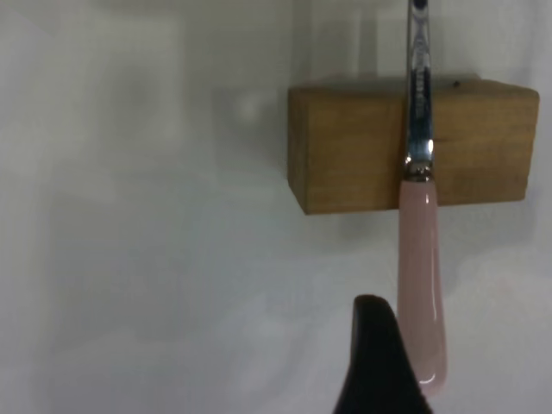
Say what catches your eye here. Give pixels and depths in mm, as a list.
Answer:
- pink handle (421, 285): 135 mm

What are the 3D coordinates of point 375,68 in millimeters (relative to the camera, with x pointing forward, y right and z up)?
(161, 28, 44)

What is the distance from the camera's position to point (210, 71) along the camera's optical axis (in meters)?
0.154

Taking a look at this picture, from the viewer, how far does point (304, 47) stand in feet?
0.512

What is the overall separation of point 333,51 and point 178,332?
10.3 centimetres

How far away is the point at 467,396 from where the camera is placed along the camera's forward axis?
0.668 ft

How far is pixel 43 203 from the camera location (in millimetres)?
157

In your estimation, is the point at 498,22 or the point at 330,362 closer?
the point at 498,22

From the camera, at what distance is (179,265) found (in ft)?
0.556

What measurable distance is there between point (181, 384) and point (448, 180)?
111mm

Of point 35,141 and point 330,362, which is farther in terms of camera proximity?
point 330,362

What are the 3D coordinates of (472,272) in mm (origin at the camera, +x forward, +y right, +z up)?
(188, 67, -21)

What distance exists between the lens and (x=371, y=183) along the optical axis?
0.139m

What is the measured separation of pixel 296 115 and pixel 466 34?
0.061 m

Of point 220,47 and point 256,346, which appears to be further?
point 256,346

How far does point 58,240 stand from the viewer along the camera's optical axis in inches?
6.34

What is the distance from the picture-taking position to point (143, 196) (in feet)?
0.529

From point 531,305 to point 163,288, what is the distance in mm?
133
